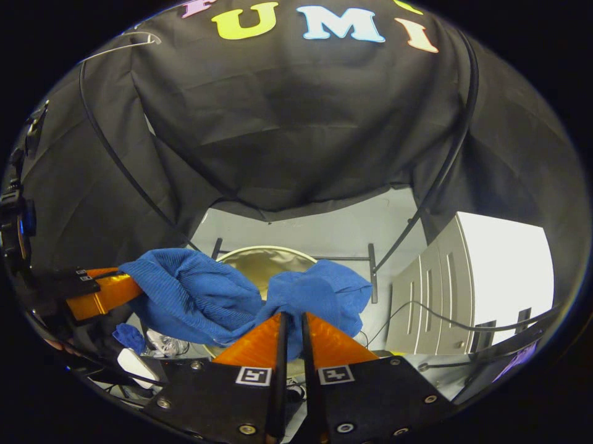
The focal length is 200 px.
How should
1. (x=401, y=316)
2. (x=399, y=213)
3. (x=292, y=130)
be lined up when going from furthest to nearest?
1. (x=399, y=213)
2. (x=292, y=130)
3. (x=401, y=316)

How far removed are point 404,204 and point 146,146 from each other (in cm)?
145.3

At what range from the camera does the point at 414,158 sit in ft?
2.91

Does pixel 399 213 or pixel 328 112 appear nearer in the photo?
pixel 328 112

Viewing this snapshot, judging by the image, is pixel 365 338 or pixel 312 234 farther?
pixel 312 234

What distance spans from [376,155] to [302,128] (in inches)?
15.45

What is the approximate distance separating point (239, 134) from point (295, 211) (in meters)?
0.52

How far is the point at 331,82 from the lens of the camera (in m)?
0.58

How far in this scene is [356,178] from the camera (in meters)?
0.97

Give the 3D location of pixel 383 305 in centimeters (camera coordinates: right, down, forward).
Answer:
(38.4, 41.1, 73.2)

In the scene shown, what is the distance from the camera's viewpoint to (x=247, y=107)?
26.61 inches

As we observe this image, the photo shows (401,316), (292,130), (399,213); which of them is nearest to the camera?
(401,316)

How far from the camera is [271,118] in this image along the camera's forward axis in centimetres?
71.4

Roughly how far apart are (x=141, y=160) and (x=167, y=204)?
319 mm

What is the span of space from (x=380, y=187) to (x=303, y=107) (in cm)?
65.6

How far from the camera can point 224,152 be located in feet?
2.74

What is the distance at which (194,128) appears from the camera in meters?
0.73

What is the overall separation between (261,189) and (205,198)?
35.2cm

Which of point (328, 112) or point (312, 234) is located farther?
point (312, 234)

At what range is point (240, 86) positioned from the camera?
1.946ft

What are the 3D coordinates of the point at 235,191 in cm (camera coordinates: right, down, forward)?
(-32.4, -18.6, 101.1)

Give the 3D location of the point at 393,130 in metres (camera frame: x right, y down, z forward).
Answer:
(0.452, -0.488, 0.752)

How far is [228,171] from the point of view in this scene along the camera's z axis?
2.977 ft
